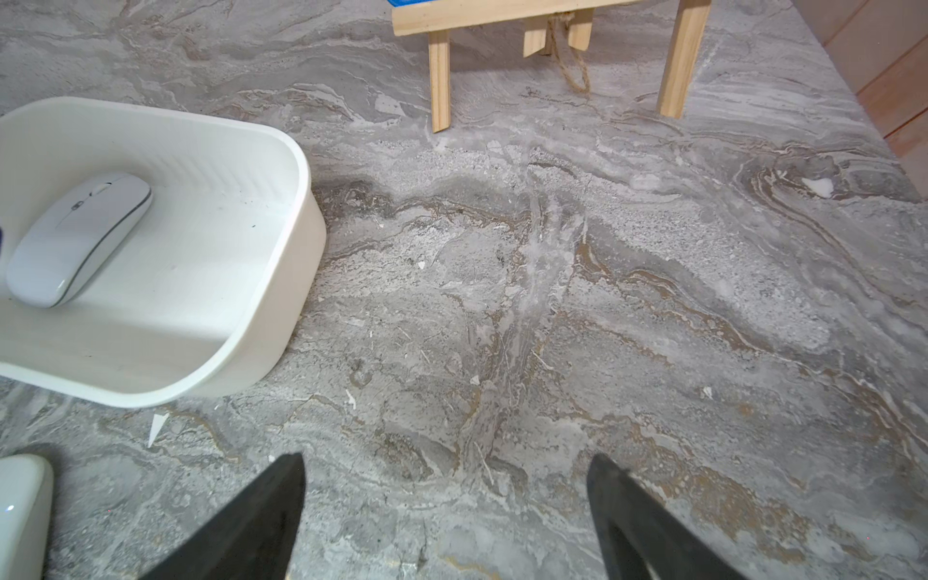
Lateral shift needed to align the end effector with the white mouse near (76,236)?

My estimate is 27.1 centimetres left.

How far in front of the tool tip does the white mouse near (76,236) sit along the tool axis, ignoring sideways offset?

Around 16.2 centimetres to go.

